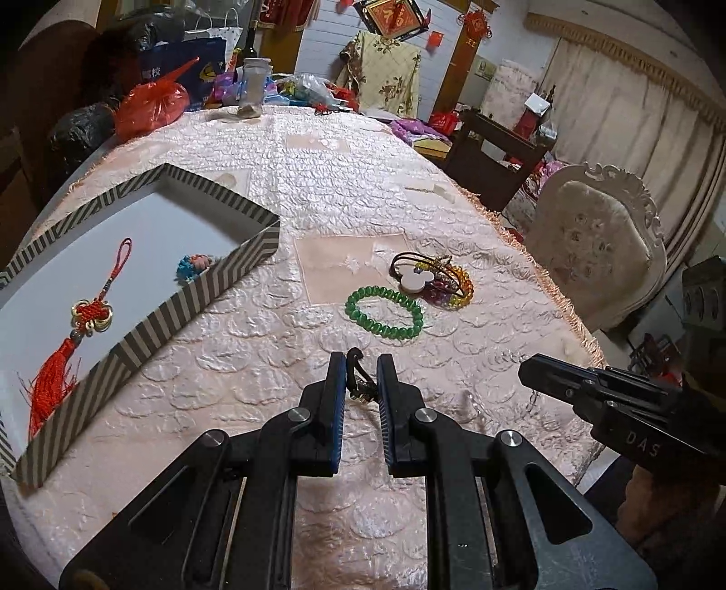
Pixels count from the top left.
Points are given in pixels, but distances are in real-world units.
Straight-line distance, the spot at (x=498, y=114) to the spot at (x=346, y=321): 389.7 cm.
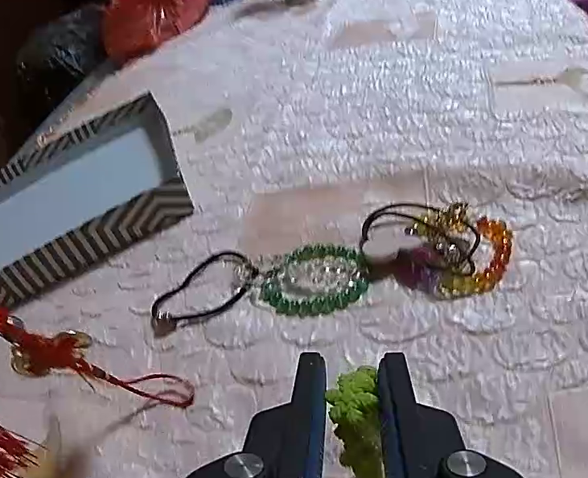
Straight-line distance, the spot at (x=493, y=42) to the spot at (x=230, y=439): 50.1 cm.
